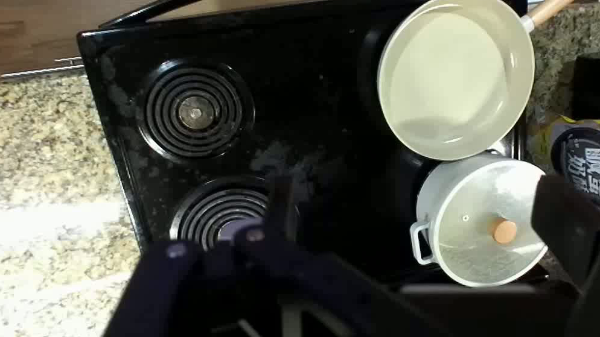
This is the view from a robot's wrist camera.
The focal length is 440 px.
Q1. The lidded pot at (489, 216) — depth, in cm? Roughly is fine.
A1. 76

Q2. Distance of the spot at (126, 328) relative to the lidded pot at (489, 216), in cm? Roughly is fine.
A2. 77

Q3. From this vantage point, how far off is the stove at (320, 125), in cm? Roughly is fine.
A3. 77

Q4. Quick check: how far is the spot at (577, 177) from the stove at (320, 125), in cm? Roughly is fine.
A4. 48

Q5. I'd like the distance from the camera to the spot at (578, 27). Answer in cm. Roughly is fine.
A5. 82

Q6. Which object, the spot at (281, 273) or the spot at (577, 177), has more distance to the camera?
A6. spot at (577, 177)

Q7. Which one is less deep in the scene, the spot at (382, 189) or the spot at (126, 328)?
A7. spot at (126, 328)

